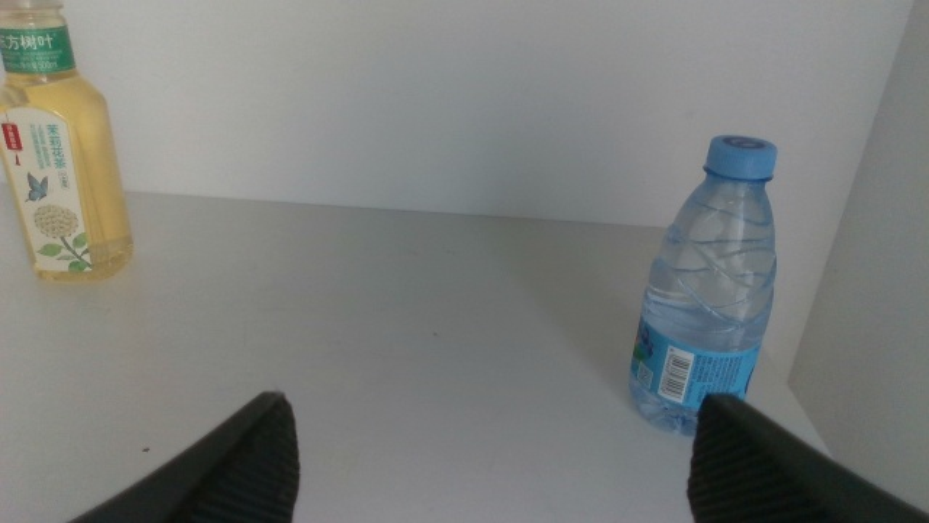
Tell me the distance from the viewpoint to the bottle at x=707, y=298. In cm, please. 33.7
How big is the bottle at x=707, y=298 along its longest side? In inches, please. 6.5
